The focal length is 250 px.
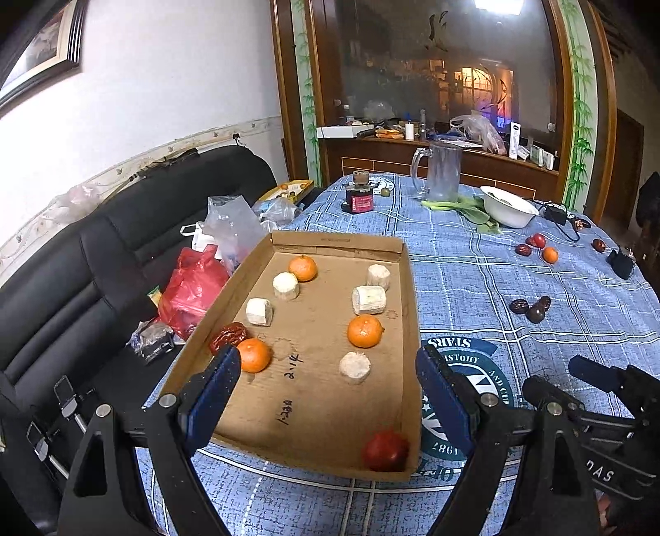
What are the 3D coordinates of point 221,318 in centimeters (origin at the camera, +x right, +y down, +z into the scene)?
(-12.0, 4.5, 26.3)

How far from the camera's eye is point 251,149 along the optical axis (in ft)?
4.632

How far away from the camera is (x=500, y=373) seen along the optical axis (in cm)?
20.3

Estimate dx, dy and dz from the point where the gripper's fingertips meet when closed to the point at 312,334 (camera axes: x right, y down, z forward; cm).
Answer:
(-1.7, 2.5, 13.2)

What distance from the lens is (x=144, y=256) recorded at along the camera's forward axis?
78.5 centimetres

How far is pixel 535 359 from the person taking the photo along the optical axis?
0.658ft

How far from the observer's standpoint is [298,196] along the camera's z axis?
1130 millimetres

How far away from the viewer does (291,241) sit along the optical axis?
38.2 centimetres

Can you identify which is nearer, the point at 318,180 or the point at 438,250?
the point at 438,250

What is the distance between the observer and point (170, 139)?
953mm

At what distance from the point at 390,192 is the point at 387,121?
0.837 metres

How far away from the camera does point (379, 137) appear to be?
104.0cm

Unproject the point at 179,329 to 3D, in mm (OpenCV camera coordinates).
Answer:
(-416, 144, 609)

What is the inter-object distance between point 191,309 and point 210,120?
1.127 metres

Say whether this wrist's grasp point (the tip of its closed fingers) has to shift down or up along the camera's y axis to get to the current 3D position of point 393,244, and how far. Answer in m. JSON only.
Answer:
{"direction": "up", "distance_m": 0.082}

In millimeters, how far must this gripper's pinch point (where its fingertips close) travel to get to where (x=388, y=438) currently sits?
94

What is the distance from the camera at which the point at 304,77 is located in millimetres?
1159

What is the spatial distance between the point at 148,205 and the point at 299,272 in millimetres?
891

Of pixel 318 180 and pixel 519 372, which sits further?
pixel 318 180

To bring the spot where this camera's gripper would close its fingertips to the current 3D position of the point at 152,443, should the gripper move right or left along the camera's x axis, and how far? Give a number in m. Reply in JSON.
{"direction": "left", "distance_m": 0.050}

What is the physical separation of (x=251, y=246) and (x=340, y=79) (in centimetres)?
113.5

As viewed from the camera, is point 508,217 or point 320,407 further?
point 508,217

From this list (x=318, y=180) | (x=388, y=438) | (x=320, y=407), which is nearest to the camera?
(x=388, y=438)

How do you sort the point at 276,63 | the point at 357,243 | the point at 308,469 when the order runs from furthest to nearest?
the point at 276,63, the point at 357,243, the point at 308,469

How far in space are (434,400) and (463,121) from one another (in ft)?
4.116

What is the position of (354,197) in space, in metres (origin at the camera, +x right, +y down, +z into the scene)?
(0.053, -0.165, 0.501)

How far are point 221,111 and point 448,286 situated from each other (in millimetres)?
1498
